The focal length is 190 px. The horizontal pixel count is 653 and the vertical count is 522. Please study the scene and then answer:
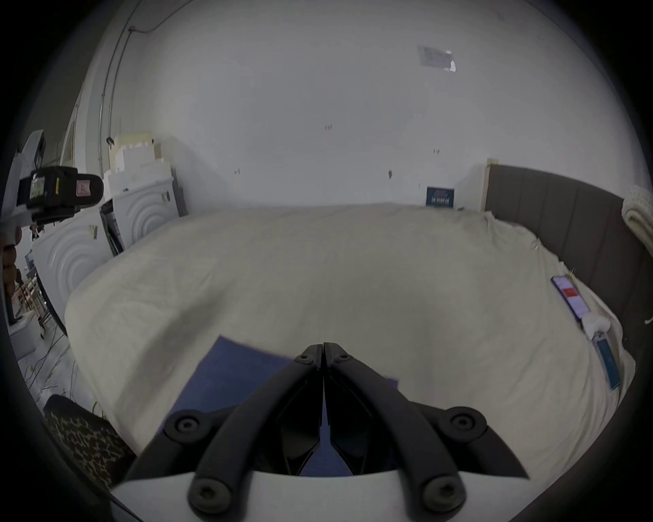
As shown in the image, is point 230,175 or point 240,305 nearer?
point 240,305

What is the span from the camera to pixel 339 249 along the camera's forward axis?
50.8 cm

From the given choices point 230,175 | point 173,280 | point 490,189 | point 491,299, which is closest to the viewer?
point 491,299

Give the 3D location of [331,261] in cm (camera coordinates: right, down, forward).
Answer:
(1.1, 0.1, 45.3)

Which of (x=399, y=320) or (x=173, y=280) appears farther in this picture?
(x=173, y=280)

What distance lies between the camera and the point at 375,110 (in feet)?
2.736

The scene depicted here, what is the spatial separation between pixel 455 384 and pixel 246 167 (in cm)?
141.3

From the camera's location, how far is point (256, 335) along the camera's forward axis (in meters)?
0.272

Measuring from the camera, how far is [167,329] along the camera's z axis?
26.6 cm

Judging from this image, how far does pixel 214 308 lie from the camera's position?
32.3 cm

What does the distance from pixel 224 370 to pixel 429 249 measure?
0.524m

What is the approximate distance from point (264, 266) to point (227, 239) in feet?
0.965

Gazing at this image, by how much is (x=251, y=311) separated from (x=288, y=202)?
993mm

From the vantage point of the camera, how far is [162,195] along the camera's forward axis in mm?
1048

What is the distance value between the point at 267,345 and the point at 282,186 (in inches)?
42.74

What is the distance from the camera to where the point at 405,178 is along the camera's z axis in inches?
38.78

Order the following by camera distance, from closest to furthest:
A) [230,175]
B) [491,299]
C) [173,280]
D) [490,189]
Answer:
[491,299] → [173,280] → [490,189] → [230,175]

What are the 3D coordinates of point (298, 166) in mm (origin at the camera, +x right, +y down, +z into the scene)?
(-172, -574, 1067)

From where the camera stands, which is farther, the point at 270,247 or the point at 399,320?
the point at 270,247

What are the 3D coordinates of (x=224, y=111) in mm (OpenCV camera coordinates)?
(-704, -1036, 940)

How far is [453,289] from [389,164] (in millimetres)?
884

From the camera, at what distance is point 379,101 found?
2.632 feet

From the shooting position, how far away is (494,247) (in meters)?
0.451
